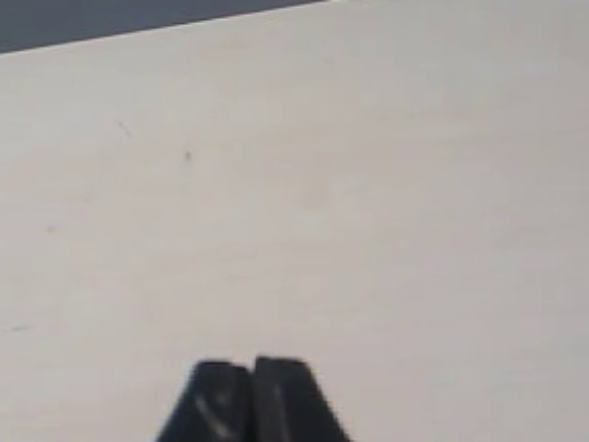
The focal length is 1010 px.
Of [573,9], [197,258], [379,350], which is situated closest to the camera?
[379,350]

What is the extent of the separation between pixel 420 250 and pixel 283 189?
0.081m

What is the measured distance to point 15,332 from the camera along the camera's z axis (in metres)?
0.411

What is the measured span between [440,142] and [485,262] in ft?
0.296

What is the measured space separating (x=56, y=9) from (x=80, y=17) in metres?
0.023

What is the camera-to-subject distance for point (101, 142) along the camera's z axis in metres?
0.524

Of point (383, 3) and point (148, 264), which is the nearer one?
point (148, 264)

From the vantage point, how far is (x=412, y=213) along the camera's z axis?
0.435m

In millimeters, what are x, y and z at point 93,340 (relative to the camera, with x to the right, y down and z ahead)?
(-80, 47, 400)

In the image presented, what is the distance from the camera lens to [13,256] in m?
0.455

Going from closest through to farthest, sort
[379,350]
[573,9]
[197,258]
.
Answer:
1. [379,350]
2. [197,258]
3. [573,9]

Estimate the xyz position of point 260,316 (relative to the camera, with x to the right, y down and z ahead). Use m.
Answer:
(-0.013, 0.037, 0.398)

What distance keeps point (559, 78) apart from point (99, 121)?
0.241 metres

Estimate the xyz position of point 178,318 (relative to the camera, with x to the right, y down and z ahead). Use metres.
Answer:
(-0.046, 0.039, 0.404)

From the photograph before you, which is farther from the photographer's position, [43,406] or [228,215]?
[228,215]

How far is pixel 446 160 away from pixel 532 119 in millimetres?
50

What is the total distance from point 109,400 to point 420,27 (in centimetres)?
29.9

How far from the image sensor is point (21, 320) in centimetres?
41.7

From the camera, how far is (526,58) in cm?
52.4

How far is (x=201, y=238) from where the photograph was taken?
0.443 metres

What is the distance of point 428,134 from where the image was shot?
0.481 meters

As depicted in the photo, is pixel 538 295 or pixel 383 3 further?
pixel 383 3

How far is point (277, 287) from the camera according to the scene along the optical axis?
410 millimetres
